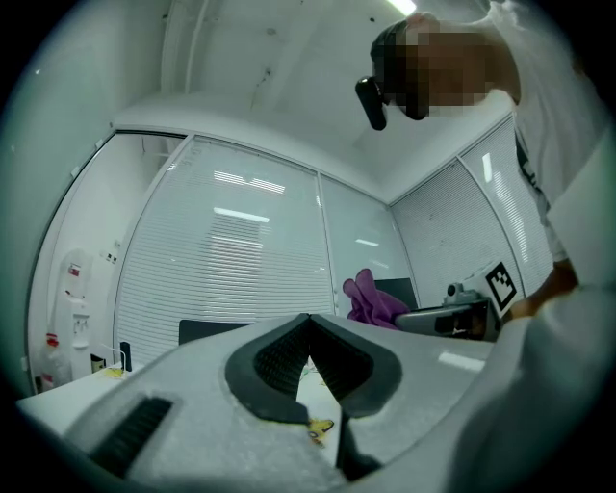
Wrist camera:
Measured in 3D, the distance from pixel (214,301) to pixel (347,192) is 1.63 m.
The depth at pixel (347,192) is 1.61 m.
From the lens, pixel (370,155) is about 2.39 m away.
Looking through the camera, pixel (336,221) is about 1.29 m away.
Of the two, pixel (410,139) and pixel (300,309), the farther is pixel (410,139).
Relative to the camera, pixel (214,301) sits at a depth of 0.62 m.
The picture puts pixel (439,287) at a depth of 1.27 m.
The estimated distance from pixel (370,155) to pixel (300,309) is 2.87 m.
